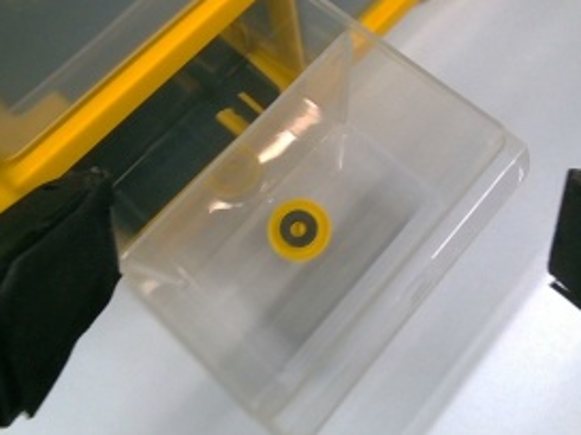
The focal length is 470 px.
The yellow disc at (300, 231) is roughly 3 centimetres across.
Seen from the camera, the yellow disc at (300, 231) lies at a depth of 22 centimetres.
